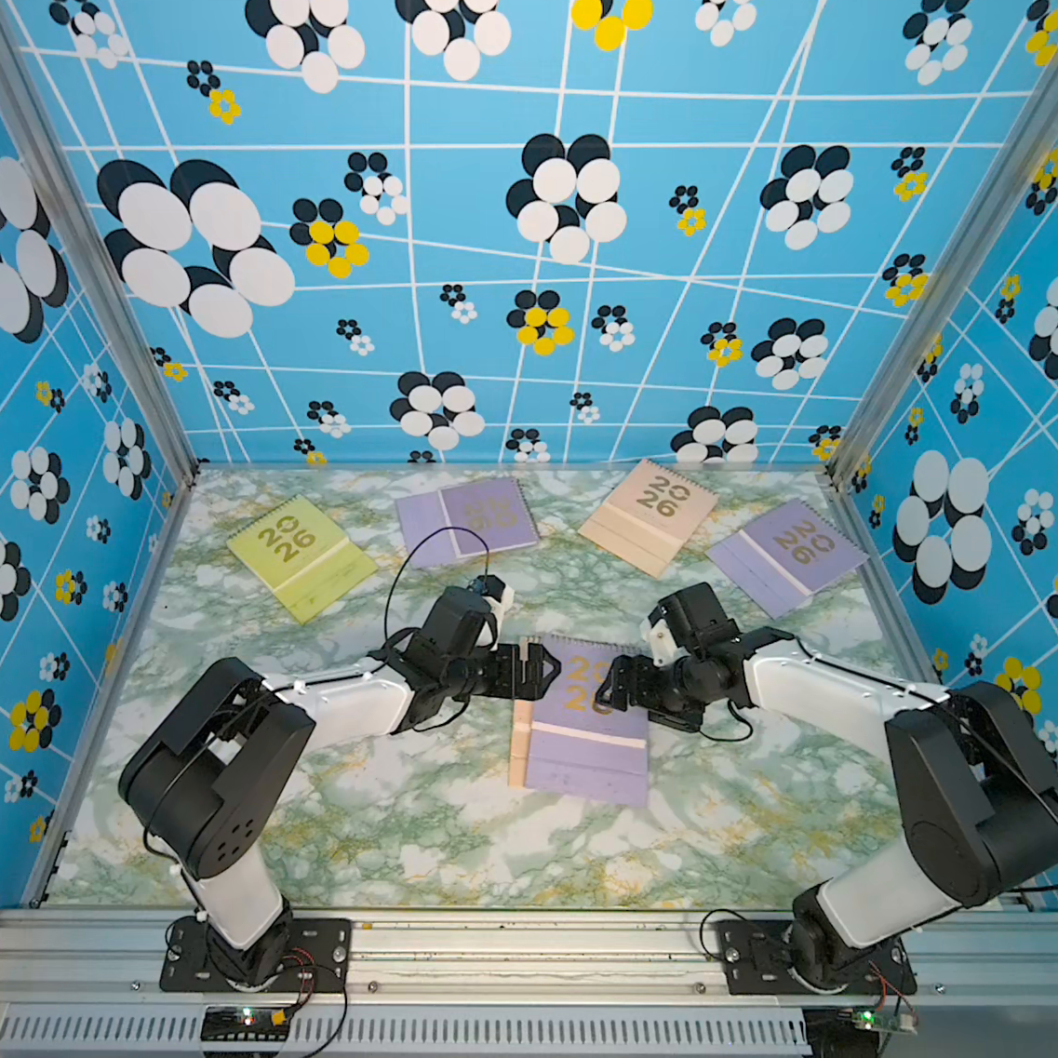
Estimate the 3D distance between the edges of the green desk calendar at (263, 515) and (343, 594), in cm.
20.4
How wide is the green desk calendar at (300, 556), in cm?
14.3
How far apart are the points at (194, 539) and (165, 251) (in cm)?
44.4
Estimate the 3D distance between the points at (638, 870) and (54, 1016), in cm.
65.3
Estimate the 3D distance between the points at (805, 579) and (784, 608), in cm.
6.2
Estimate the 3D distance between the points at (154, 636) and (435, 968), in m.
0.605
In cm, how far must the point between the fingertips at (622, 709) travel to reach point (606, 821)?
14.3
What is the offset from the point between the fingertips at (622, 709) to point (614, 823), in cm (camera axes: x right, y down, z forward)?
-2.5, 12.2, -7.3
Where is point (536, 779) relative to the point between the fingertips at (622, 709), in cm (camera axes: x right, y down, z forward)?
-12.0, 7.5, -5.0
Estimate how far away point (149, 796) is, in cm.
47.7
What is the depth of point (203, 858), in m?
0.453
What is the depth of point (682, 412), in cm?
118.6
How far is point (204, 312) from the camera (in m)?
1.030
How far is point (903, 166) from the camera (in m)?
0.868
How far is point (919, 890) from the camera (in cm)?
52.4
